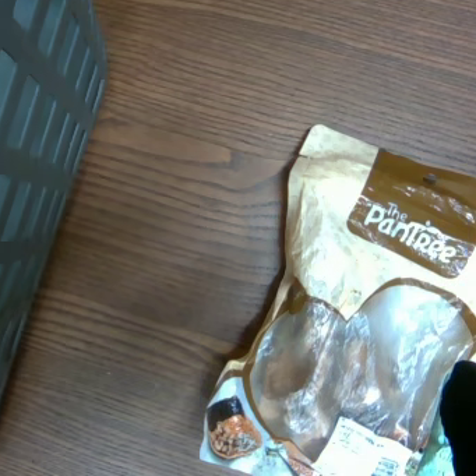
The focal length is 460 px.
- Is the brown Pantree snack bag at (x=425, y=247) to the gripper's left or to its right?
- Right.
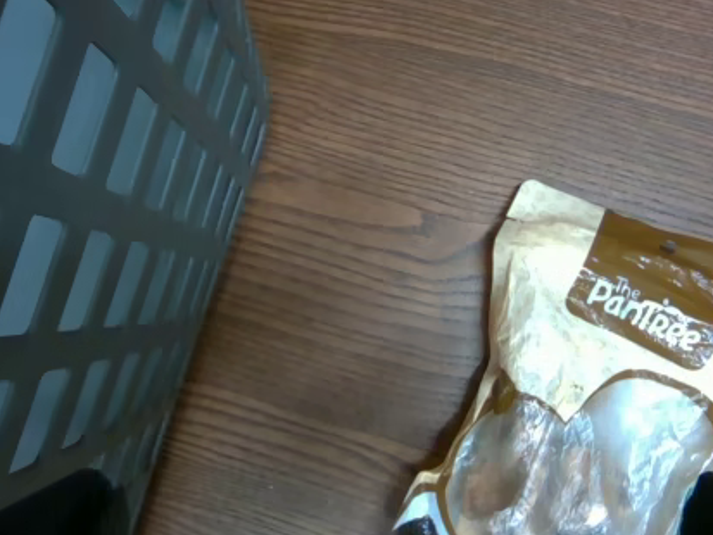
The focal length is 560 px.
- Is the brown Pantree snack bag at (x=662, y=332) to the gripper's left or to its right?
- Right.
